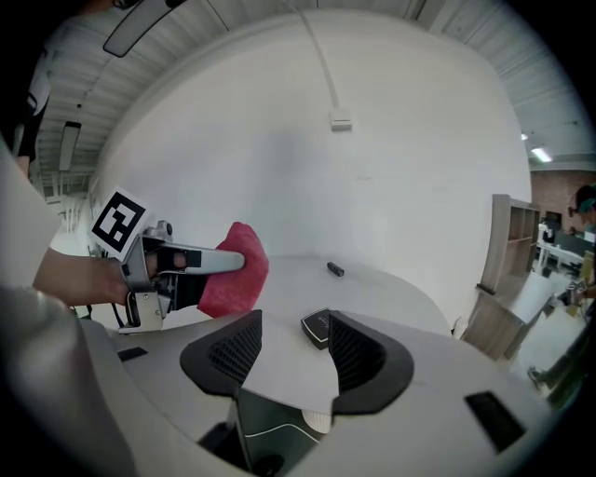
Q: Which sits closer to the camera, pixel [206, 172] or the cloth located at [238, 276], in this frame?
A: The cloth located at [238, 276] is in front.
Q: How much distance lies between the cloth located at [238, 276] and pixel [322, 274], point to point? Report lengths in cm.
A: The distance is about 31.8 centimeters.
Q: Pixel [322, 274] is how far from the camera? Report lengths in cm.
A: The depth is 44.6 centimeters.
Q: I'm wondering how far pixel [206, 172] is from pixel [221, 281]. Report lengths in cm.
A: I get 72.1 centimeters.
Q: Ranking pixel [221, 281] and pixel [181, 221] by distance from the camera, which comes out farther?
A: Pixel [181, 221] is the more distant one.
